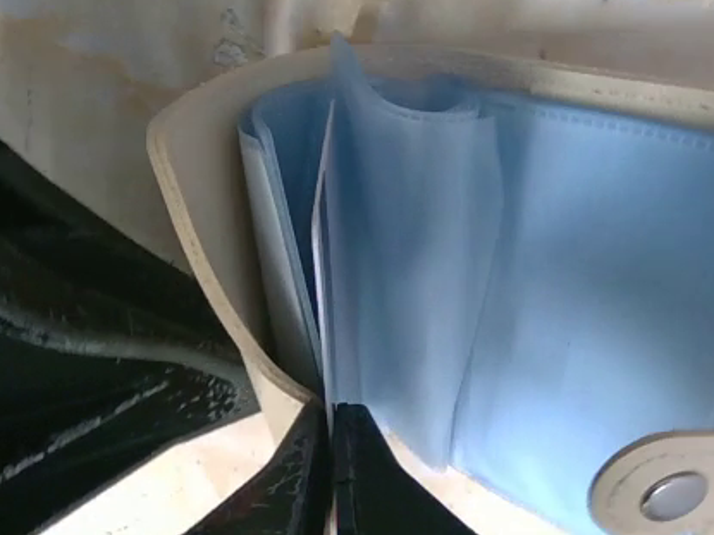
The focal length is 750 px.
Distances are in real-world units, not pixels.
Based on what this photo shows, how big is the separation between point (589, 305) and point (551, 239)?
0.01 meters

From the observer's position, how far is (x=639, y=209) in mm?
137

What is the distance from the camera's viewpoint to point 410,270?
0.15 m

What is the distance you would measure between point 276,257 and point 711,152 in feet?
0.26

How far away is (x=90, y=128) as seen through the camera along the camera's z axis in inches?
7.05

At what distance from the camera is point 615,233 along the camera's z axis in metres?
0.14

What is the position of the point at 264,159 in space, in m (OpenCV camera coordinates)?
(-0.016, -0.019, 0.132)

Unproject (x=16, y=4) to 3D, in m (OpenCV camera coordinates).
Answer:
(-0.076, -0.059, 0.169)

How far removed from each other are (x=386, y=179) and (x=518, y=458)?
7.3cm

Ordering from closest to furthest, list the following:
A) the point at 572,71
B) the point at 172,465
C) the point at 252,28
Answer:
the point at 572,71 → the point at 252,28 → the point at 172,465

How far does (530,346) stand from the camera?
0.522 feet

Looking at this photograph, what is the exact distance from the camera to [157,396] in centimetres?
15.1

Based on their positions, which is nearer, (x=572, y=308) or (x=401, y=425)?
(x=572, y=308)

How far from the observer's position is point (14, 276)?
11.1cm

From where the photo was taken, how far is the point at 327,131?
0.468ft

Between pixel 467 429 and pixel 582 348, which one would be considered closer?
pixel 582 348

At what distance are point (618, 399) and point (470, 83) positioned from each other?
7.1cm

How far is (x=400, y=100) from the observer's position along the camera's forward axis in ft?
0.48

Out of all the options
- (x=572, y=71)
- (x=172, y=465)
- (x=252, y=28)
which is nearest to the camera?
(x=572, y=71)

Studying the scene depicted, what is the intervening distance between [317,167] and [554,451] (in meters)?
0.08

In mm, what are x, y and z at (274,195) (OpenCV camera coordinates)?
(-15, -13, 133)

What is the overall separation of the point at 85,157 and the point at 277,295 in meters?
0.07

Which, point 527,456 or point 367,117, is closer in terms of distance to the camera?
point 367,117
